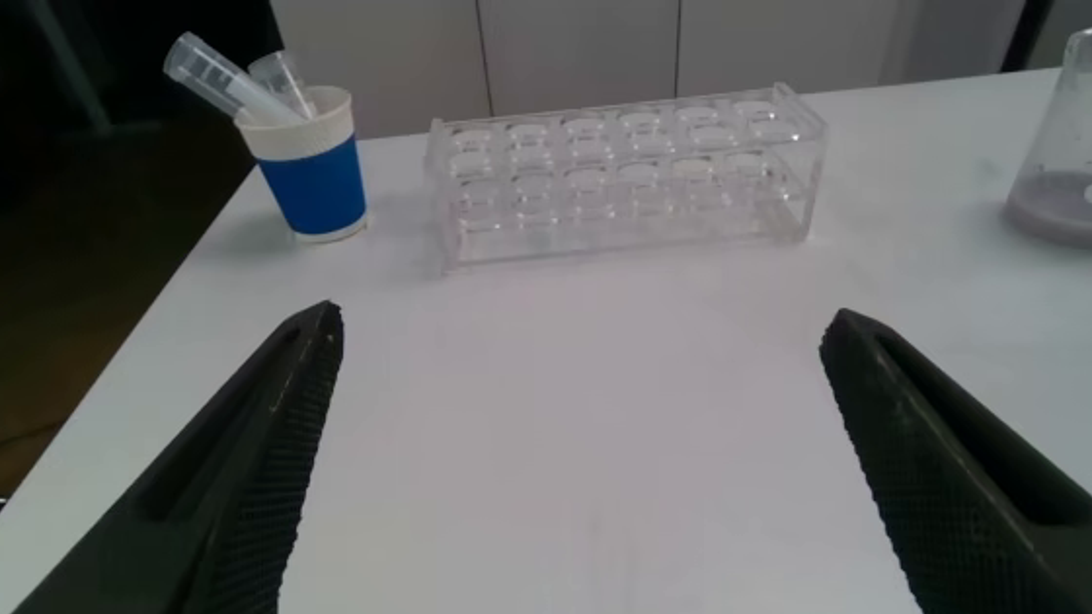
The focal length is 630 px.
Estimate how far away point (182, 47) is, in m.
0.391
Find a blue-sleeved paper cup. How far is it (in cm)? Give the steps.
Position in the image: (307, 153)
Edges: (298, 125), (337, 239)
Size in pixels = sqrt((337 - 298)**2 + (239 - 125)**2) = 120 px
Actual size ~ 8.6 cm
Distance from the camera = focal length * actual size / size in pixels = 630 * 8.6 / 120 = 45.1 cm
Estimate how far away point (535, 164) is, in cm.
38.0
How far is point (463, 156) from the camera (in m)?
0.398
